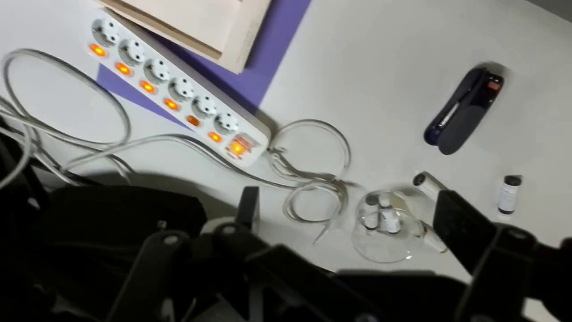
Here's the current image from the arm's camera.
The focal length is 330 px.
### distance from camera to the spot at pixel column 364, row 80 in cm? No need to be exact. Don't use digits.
fifty centimetres

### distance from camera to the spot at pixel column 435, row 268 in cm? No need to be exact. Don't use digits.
sixty-seven centimetres

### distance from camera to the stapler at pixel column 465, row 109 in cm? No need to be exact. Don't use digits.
forty-five centimetres

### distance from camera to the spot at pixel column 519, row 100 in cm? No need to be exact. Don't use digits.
forty-nine centimetres

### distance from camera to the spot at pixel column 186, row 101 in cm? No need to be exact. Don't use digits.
fifty-two centimetres

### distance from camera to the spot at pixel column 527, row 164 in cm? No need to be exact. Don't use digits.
fifty-four centimetres

